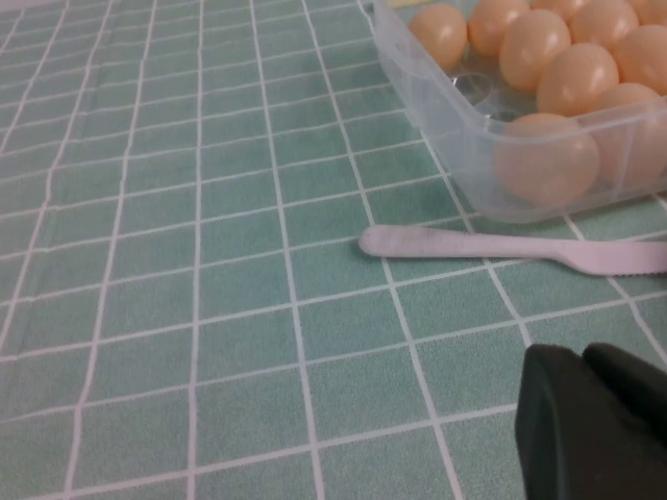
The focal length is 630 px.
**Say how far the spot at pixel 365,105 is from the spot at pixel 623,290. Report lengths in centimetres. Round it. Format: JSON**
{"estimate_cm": 23}

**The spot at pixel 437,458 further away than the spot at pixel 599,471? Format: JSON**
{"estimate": true}

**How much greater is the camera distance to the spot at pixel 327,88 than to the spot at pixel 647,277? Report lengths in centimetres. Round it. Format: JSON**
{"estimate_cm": 19}

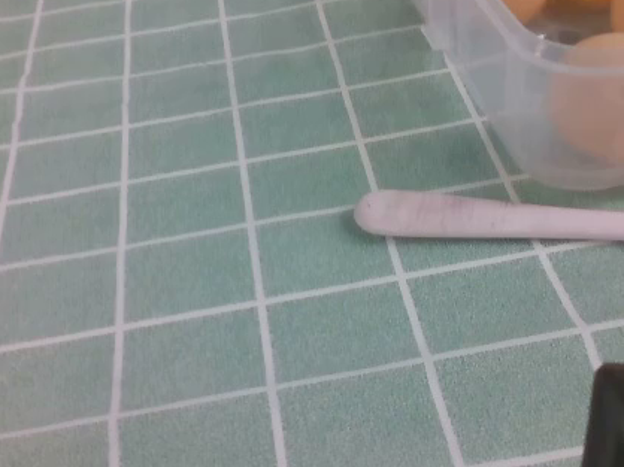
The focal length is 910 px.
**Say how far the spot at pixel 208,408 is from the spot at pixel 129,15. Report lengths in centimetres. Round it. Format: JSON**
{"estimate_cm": 28}

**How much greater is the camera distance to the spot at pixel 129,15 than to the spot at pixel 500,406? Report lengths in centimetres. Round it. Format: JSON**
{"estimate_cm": 23}

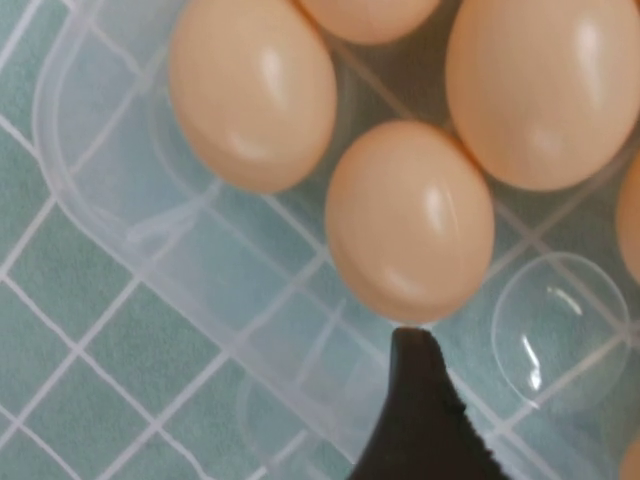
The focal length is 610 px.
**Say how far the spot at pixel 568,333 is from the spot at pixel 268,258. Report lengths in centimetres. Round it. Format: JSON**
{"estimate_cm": 9}

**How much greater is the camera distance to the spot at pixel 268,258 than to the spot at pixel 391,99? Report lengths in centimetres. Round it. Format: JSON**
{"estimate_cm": 3}

